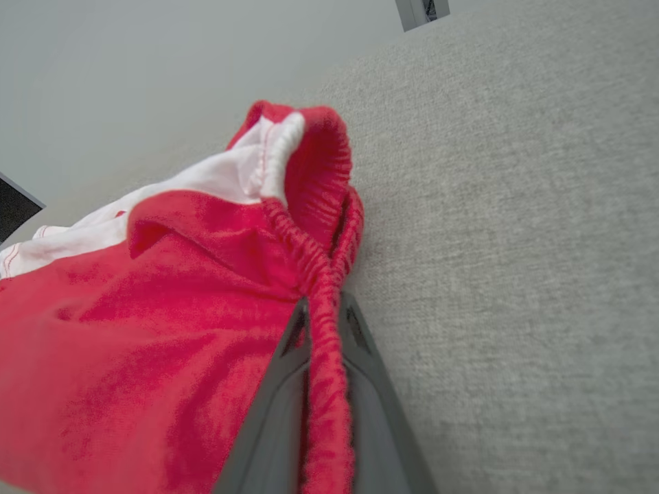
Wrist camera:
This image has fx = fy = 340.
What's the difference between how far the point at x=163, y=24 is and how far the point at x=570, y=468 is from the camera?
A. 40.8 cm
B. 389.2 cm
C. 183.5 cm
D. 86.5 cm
A. 40.8 cm
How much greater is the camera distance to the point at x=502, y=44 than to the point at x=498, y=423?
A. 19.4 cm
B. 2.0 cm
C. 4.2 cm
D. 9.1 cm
D. 9.1 cm
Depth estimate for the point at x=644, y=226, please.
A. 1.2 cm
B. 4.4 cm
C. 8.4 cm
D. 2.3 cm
C. 8.4 cm
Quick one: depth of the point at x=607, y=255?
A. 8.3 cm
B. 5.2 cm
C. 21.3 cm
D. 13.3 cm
A. 8.3 cm
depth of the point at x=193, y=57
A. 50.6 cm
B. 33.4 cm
A. 50.6 cm
